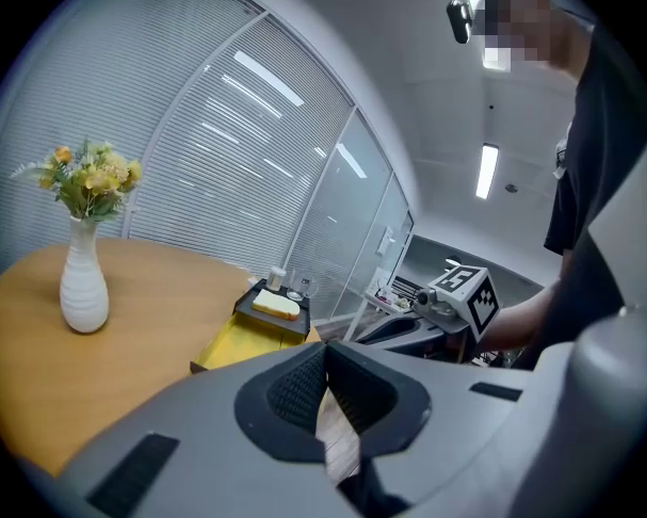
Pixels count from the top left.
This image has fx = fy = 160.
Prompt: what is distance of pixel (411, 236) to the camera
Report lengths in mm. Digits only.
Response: 3685

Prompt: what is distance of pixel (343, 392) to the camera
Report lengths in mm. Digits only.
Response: 82

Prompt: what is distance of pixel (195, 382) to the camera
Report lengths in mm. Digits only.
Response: 47

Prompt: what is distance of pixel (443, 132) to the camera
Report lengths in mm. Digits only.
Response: 1750

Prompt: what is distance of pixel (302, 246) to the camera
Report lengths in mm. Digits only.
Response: 1419

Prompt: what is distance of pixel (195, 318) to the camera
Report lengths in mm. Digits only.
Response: 335

